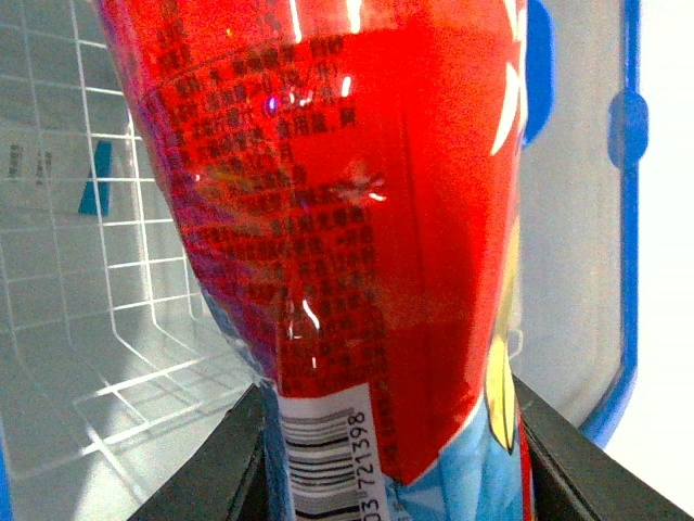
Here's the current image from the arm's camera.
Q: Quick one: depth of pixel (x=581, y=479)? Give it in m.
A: 0.064 meters.
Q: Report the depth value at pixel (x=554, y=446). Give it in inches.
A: That's 2.7 inches.
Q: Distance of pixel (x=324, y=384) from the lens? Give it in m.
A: 0.062 meters from the camera.
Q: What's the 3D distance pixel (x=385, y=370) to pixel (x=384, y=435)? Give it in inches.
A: About 0.4 inches.
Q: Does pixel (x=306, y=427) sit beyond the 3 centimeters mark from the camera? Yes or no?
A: Yes.
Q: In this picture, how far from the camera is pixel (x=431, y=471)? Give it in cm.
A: 6.3 centimeters.
